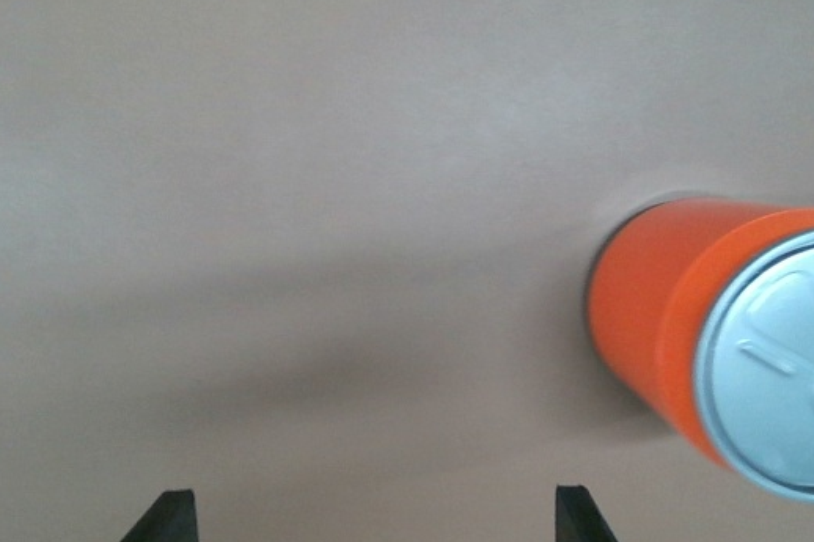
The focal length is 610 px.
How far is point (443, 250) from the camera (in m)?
0.541
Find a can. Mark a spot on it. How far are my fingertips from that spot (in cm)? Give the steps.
Where the fingertips would meet: pixel (377, 495), depth ≈ 16.4 cm
Can: pixel (756, 322), depth ≈ 34.3 cm
Ahead = object depth - fingertip depth = 34.3 - 16.4 = 17.9 cm
Right of the fingertips ≈ 20.3 cm
Down from the fingertips ≈ -3.2 cm
Total distance = √(ahead² + right² + down²) = √(17.9² + 20.3² + (-3.2)²) = 27.3 cm
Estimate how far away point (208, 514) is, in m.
0.586
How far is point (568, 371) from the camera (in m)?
0.558
